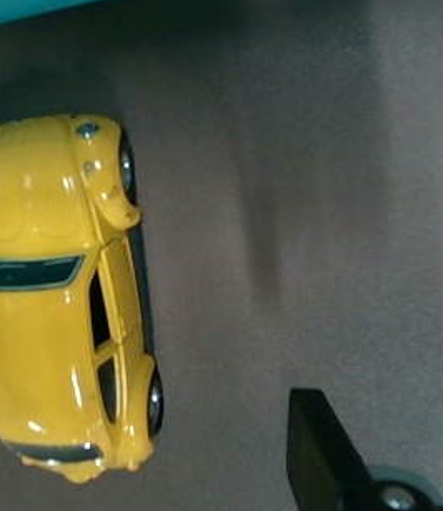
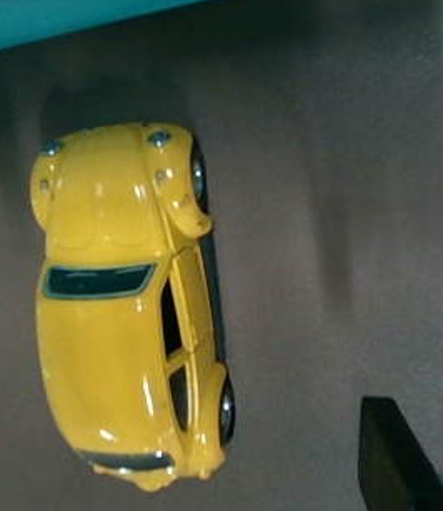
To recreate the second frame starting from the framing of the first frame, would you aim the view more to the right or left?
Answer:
left
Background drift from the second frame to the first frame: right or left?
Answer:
left
